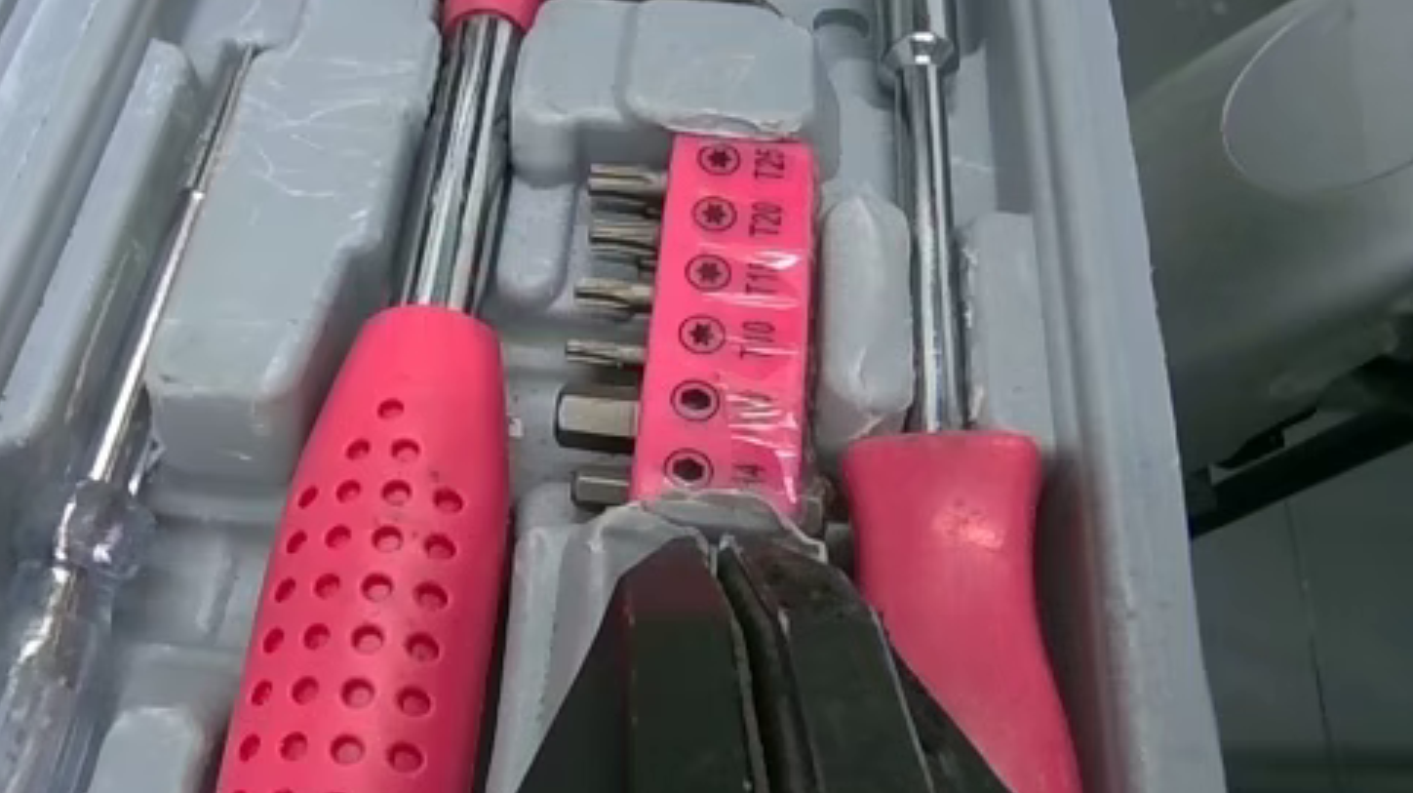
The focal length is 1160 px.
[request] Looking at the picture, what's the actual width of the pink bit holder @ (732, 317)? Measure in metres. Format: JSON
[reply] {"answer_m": 0.016}
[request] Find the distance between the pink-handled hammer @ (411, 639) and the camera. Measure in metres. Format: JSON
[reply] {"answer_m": 0.099}
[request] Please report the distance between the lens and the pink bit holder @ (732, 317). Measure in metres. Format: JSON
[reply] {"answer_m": 0.120}
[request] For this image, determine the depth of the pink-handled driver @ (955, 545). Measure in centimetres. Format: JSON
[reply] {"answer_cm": 10.3}
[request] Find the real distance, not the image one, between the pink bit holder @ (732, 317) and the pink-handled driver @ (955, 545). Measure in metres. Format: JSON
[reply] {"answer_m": 0.034}
